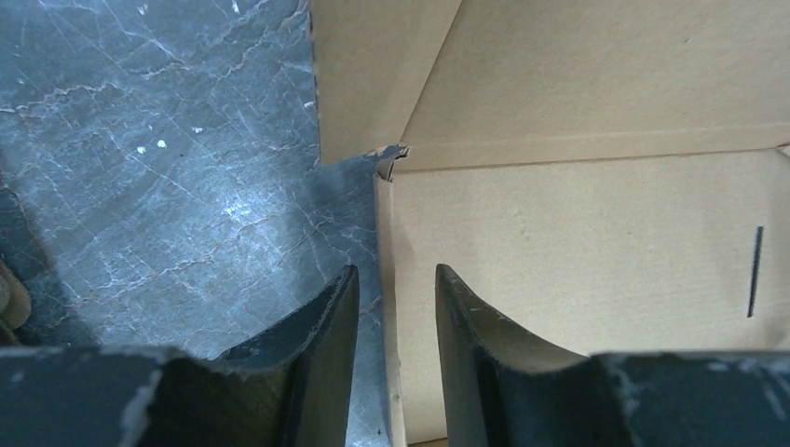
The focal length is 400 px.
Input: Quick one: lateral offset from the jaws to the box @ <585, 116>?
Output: It comes to 6.0 cm to the right.
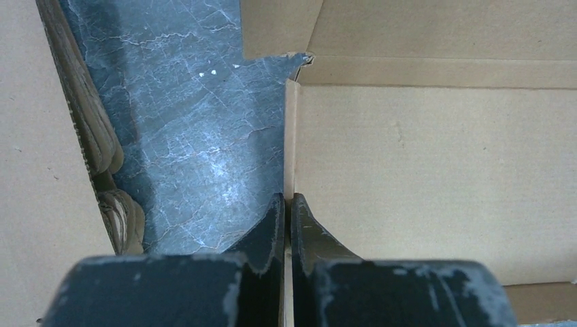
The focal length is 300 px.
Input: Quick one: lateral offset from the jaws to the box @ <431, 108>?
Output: It comes to 8.1 cm to the right.
